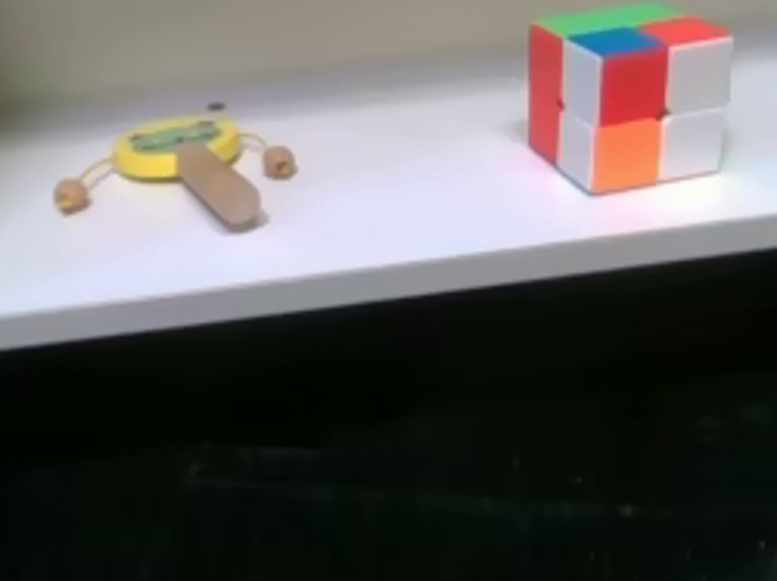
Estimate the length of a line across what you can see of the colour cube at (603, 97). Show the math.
Physical span ≈ 6.7 cm
Opposite edges: (529, 97), (728, 97)
Span in the image = 728 - 529 = 199 px
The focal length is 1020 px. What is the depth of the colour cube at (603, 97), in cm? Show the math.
Distance from the camera = focal length × physical span / span in the image = 1020 × 6.7 / 199 = 34.3 cm
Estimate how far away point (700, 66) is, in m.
0.33
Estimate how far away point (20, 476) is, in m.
0.39
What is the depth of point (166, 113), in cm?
47.0
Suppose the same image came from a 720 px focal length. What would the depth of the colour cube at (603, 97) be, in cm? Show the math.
Distance from the camera = focal length × physical span / span in the image = 720 × 6.7 / 199 = 24.2 cm
